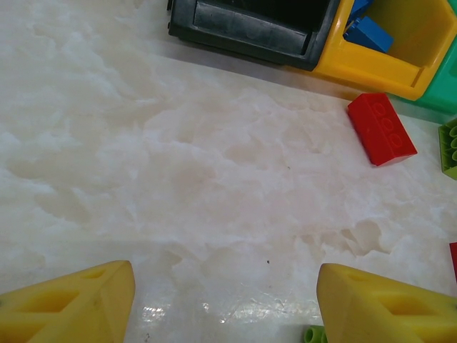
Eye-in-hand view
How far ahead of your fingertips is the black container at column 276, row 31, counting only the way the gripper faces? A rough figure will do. Close to 17 cm.
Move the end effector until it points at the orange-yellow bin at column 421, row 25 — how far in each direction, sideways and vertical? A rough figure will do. About 19 cm right and 8 cm up.
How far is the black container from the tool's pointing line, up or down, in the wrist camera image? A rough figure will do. Shift 8 cm up to line up.
